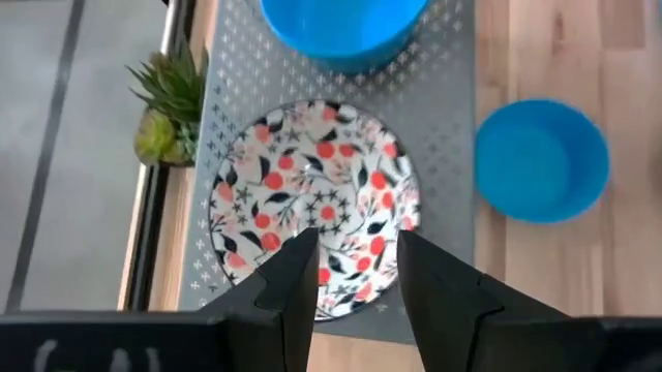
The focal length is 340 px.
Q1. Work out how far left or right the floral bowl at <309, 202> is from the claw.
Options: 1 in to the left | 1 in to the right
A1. 1 in to the left

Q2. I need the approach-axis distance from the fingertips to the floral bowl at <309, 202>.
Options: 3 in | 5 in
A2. 5 in

